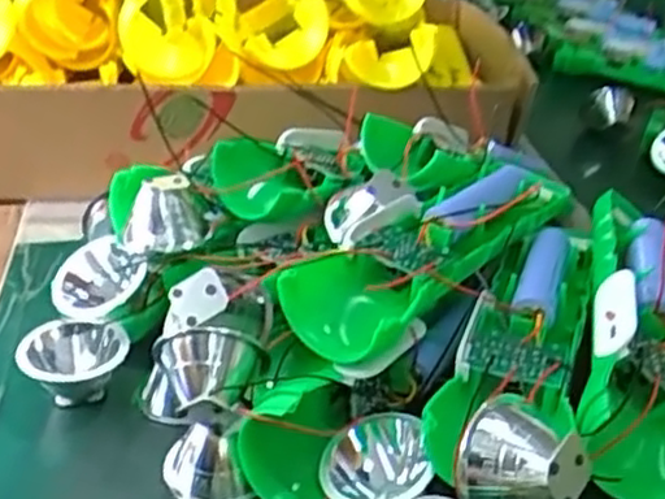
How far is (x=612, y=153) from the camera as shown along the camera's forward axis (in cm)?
64.8

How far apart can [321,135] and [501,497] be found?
0.23 meters

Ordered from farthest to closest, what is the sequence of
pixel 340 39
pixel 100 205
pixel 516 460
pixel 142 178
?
1. pixel 340 39
2. pixel 100 205
3. pixel 142 178
4. pixel 516 460

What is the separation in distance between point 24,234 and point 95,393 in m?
0.17

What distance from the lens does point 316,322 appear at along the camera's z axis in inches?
13.21

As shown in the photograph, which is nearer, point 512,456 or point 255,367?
point 512,456

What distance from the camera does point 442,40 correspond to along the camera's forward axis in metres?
0.53

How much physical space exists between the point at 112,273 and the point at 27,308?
0.240 feet

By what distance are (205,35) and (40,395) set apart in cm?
23.9

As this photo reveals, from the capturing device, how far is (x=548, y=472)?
25.9 centimetres

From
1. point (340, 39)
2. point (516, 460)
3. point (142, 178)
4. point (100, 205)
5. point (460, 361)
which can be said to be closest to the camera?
point (516, 460)

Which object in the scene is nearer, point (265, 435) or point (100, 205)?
point (265, 435)

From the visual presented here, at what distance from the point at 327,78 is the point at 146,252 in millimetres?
172

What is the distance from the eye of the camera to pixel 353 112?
49.4 centimetres

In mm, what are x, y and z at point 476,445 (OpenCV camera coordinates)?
(45, 61, 274)

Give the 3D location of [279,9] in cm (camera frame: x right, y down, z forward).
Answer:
(-3.7, -16.8, 62.4)

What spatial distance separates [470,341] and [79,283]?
0.579 ft

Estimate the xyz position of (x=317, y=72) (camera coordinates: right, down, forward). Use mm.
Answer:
(-9, -103, 515)

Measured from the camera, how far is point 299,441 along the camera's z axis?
33.5 centimetres

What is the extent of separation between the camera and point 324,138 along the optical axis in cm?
44.6

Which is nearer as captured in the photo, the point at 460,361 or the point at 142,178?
the point at 460,361

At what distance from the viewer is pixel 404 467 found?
0.33 m

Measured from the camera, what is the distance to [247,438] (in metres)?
0.34
